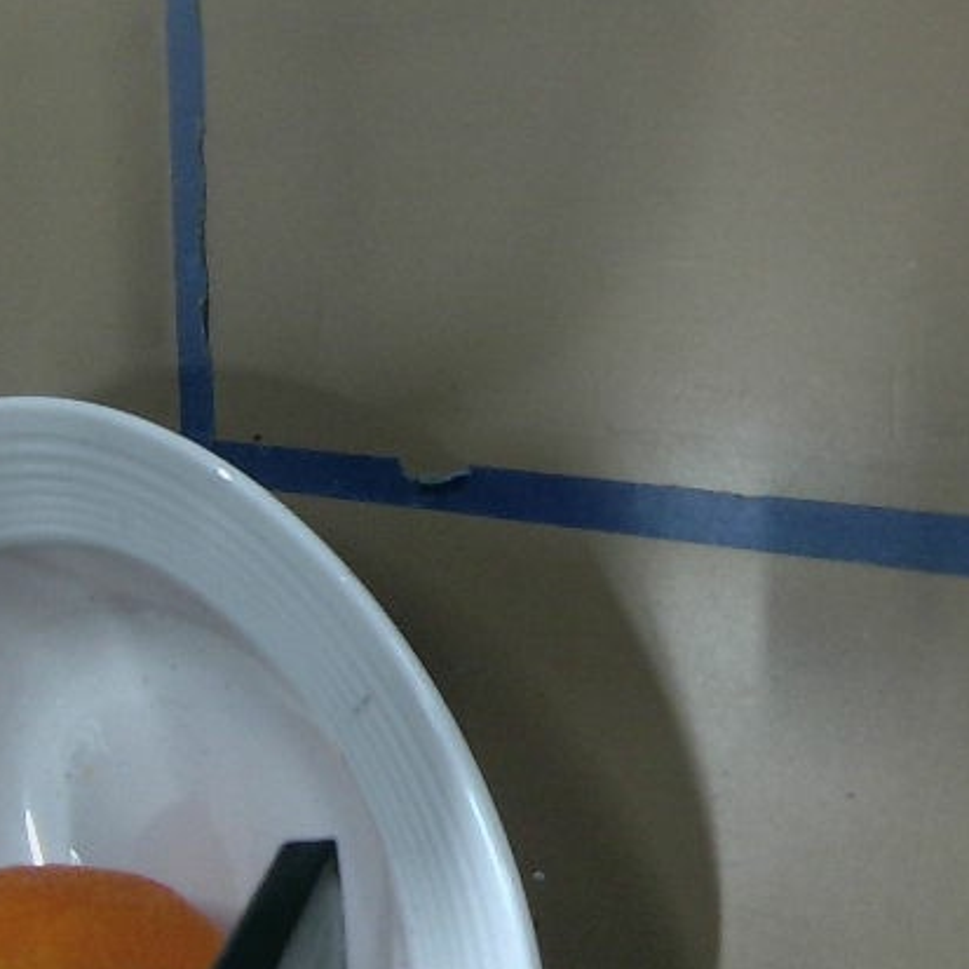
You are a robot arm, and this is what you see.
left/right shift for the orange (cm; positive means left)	+11.9
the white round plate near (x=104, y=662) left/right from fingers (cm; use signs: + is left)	+12.5
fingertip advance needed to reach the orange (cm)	4.2
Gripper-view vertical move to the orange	down
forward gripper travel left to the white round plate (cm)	9.6
